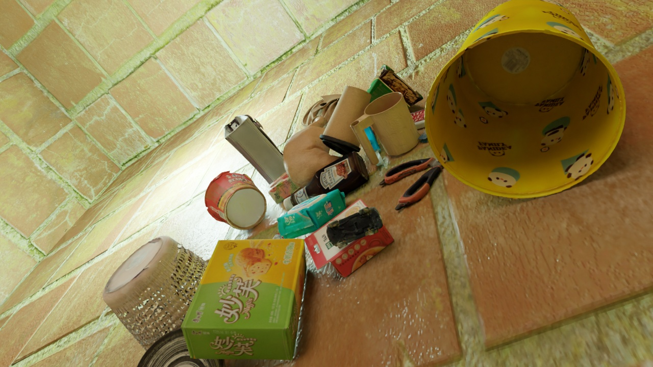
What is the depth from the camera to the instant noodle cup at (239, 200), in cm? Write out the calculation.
Opposite edges: (204, 202), (266, 202)
Actual size parallel to the image plane ≈ 15.2 cm
Size in the image = 266 − 204 = 62 px
Focal length ≈ 470 px
Distance = focal length × actual size / size in the image = 470 × 15.2 / 62 = 115.2 cm
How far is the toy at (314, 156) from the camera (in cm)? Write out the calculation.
Opposite edges: (322, 117), (299, 187)
Actual size parallel to the image plane ≈ 17.6 cm
Size in the image = √((322 − 299)² + (187 − 117)²) = 74 px
Distance = focal length × actual size / size in the image = 470 × 17.6 / 74 = 111.8 cm
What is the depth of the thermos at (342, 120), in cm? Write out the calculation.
Opposite edges: (366, 91), (335, 151)
Actual size parallel to the image plane ≈ 14.5 cm
Size in the image = √((366 − 335)² + (151 − 91)²) = 68 px
Distance = focal length × actual size / size in the image = 470 × 14.5 / 68 = 100.2 cm
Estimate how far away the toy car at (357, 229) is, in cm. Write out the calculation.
Opposite edges: (328, 238), (380, 216)
Actual size parallel to the image plane ≈ 8.8 cm
Size in the image = √((380 − 328)² + (238 − 216)²) = 56 px
Distance = focal length × actual size / size in the image = 470 × 8.8 / 56 = 73.9 cm
